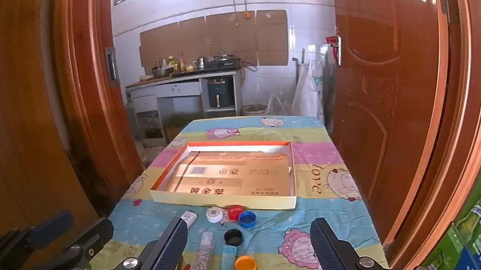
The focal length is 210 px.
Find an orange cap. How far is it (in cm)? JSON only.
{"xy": [245, 265], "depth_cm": 27.4}
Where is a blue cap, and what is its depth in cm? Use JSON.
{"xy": [247, 218], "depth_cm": 35.7}
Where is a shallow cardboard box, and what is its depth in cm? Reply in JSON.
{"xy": [221, 201], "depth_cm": 38.4}
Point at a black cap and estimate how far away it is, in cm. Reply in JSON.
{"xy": [233, 237], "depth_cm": 31.9}
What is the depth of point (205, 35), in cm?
195.3
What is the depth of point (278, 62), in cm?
207.0
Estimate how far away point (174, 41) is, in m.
1.998
